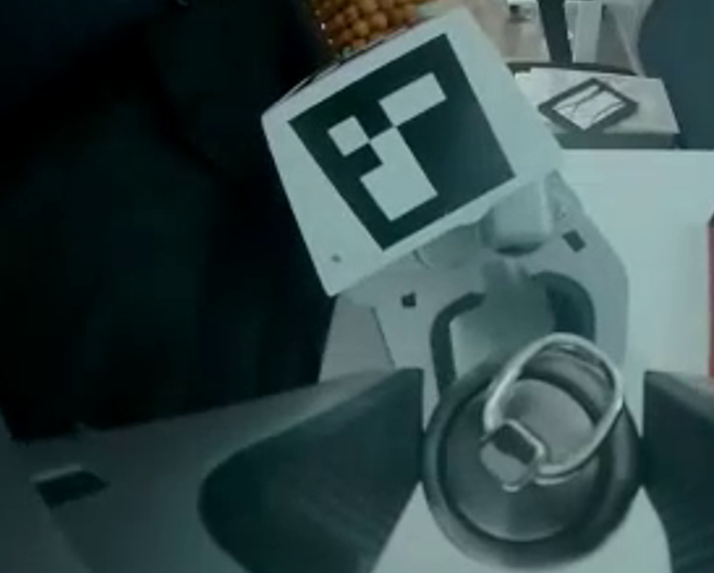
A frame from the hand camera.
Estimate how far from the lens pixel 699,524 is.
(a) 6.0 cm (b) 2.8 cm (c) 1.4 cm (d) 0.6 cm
(a)

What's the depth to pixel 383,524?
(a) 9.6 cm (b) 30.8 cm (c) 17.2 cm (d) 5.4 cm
(a)

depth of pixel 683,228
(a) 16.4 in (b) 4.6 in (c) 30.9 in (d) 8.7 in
(d)

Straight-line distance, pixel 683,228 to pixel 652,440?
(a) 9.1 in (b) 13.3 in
(a)

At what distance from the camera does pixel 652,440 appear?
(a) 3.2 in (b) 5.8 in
(a)

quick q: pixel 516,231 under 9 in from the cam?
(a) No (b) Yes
(b)

